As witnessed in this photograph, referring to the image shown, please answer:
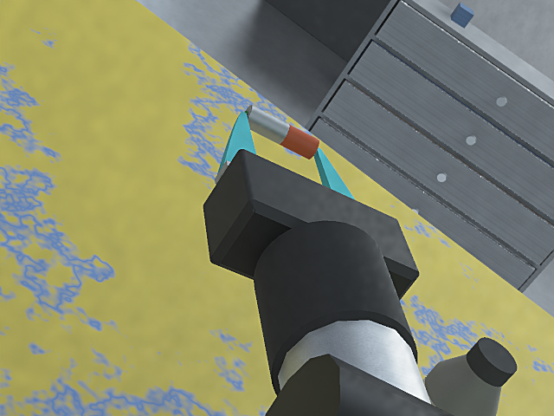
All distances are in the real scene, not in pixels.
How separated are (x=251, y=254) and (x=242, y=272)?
1.2 cm

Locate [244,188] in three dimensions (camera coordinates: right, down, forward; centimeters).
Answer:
(-1.6, -1.0, 51.0)

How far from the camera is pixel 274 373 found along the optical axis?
0.457 m

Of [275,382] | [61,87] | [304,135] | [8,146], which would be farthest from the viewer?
[61,87]

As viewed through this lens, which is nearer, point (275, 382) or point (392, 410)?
point (392, 410)

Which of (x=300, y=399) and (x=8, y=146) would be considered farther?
(x=8, y=146)

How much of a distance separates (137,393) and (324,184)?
16.9 centimetres

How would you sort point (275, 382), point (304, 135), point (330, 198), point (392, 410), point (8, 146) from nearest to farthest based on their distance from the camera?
point (392, 410) → point (275, 382) → point (330, 198) → point (304, 135) → point (8, 146)

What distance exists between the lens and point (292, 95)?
3.476 m

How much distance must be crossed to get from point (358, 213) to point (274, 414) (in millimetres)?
164

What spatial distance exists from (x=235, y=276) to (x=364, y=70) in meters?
1.978

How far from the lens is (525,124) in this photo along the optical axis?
2622 mm

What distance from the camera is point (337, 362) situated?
389mm

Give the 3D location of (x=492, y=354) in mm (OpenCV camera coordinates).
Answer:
(136, 92, 647)

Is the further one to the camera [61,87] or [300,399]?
[61,87]

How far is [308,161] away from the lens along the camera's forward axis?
0.985 meters

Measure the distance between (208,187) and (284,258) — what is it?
0.364 m

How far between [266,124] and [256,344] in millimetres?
167

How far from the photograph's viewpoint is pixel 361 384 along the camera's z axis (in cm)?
38.1

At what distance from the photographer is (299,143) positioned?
64.3 centimetres

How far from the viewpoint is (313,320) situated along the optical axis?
0.445 meters

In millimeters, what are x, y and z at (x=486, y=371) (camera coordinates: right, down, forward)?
(131, 102, 639)

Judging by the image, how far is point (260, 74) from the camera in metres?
3.469
